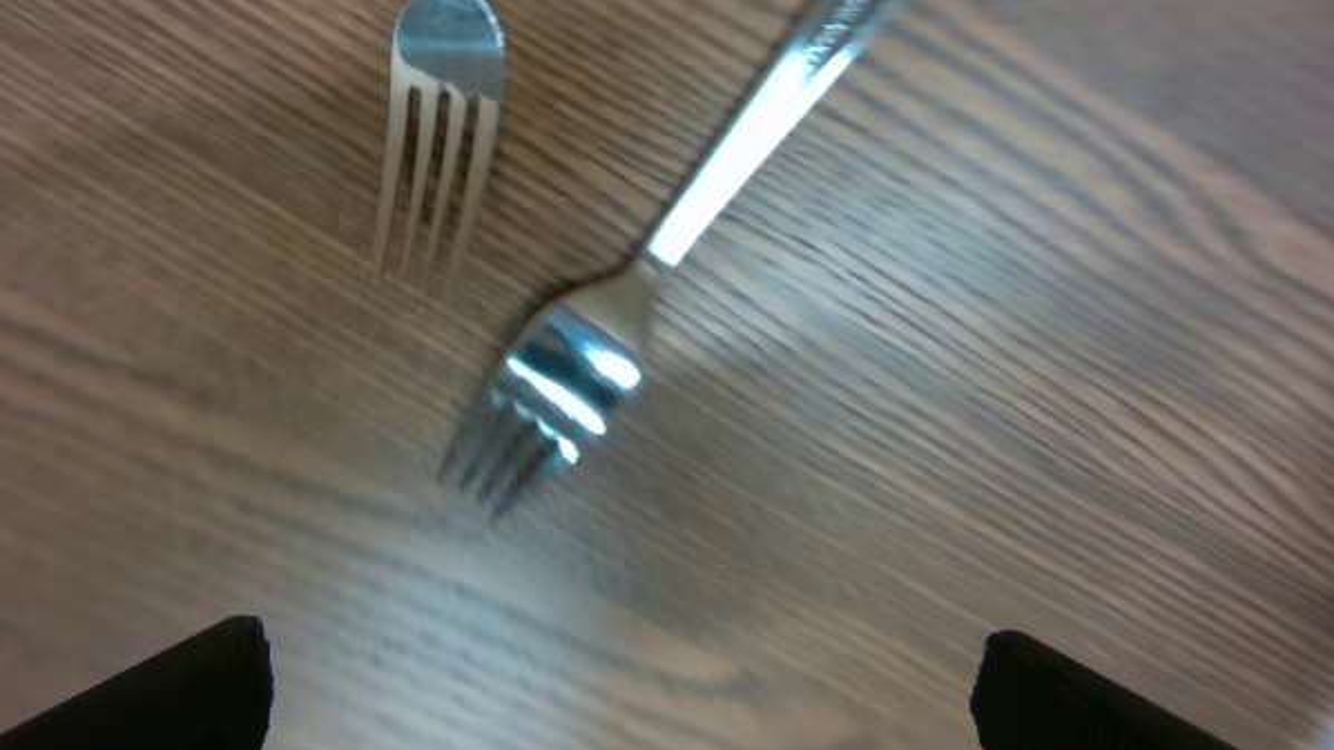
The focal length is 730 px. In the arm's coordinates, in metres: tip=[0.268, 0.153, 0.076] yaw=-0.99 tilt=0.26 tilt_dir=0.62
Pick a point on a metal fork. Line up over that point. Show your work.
Metal fork: at (567, 376)
Where the gripper would land: (626, 468)
Error right in the picture ≈ -0.014 m
Error up in the picture ≈ 0.024 m
Picture right, in the arm's axes = (cos(yaw), sin(yaw)) = (cos(-0.99), sin(-0.99)) = (0.549, -0.836)
Picture up, in the arm's axes = (-sin(yaw), cos(yaw)) = (0.836, 0.549)
Move = error right × picture right + error up × picture up = -0.014 × (0.549, -0.836) + 0.024 × (0.836, 0.549) = (0.012, 0.025) m
New position = tip + move = (0.268, 0.153) + (0.012, 0.025) = (0.280, 0.178) m
Distance to move = √(0.012² + 0.025²) = 0.028 m
Lined up to begin with (within 0.02 m)? 0.028 ≥ 0.02, so no
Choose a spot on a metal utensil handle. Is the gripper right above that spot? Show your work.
Metal utensil handle: at (830, 39)
Where the gripper would land: (626, 468)
Error right in the picture ≈ 0.043 m
Error up in the picture ≈ 0.098 m
Picture right, in the arm's axes = (cos(yaw), sin(yaw)) = (cos(-0.99), sin(-0.99)) = (0.549, -0.836)
Picture up, in the arm's axes = (-sin(yaw), cos(yaw)) = (0.836, 0.549)
Move = error right × picture right + error up × picture up = 0.043 × (0.549, -0.836) + 0.098 × (0.836, 0.549) = (0.106, 0.018) m
New position = tip + move = (0.268, 0.153) + (0.106, 0.018) = (0.374, 0.171) m
Distance to move = √(0.106² + 0.018²) = 0.108 m
Lined up (within 0.02 m)? 0.108 ≥ 0.02, so no
